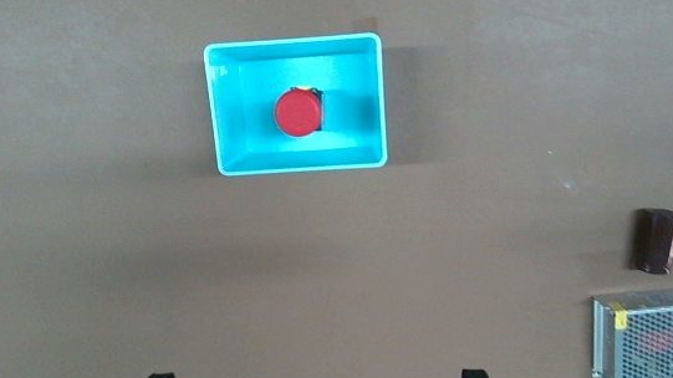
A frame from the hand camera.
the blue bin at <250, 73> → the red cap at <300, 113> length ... 10.0 centimeters
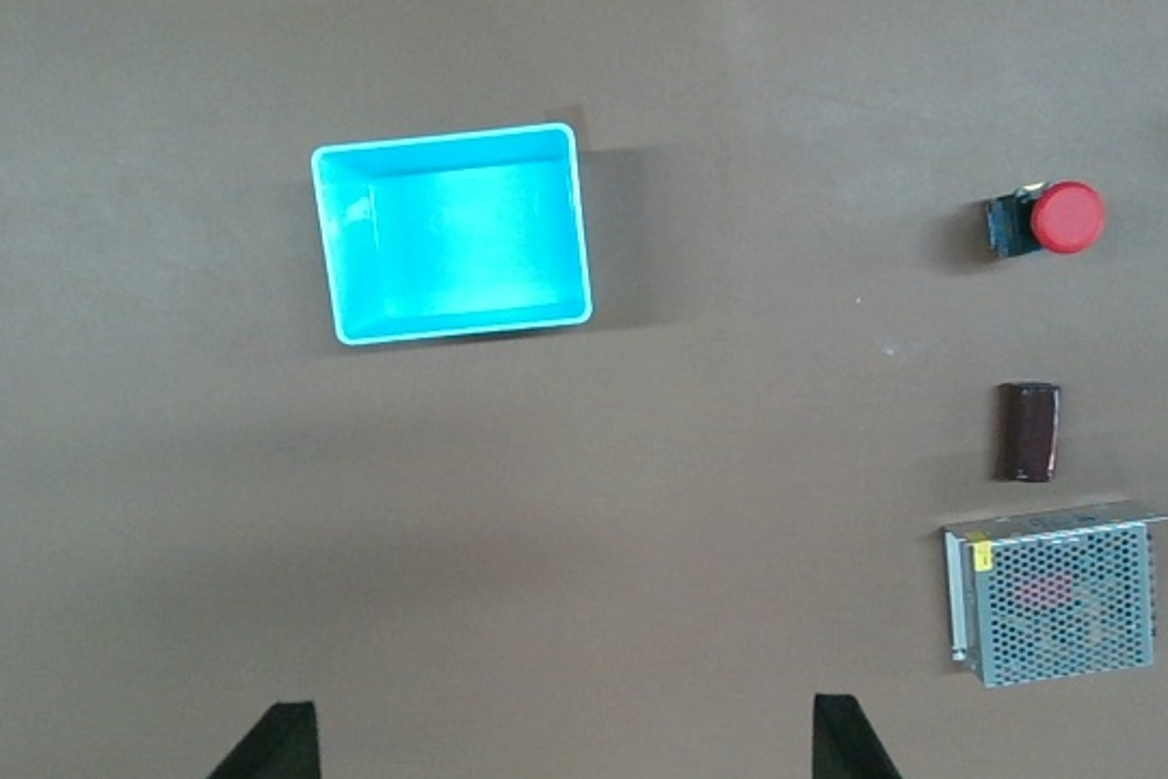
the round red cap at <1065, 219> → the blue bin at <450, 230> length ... 35.7 centimeters
